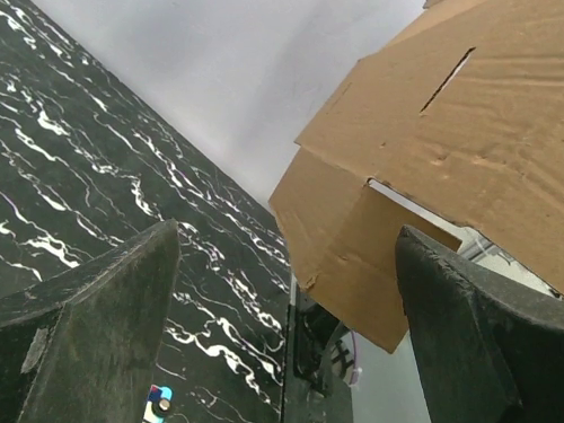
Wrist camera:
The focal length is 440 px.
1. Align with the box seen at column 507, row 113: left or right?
right
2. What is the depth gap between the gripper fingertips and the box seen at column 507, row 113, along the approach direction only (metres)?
0.015 metres
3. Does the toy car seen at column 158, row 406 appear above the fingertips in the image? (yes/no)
no
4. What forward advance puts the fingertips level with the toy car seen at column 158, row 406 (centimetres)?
0.8 centimetres
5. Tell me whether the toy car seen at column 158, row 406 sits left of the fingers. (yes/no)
yes
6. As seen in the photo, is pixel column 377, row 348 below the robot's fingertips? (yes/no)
yes
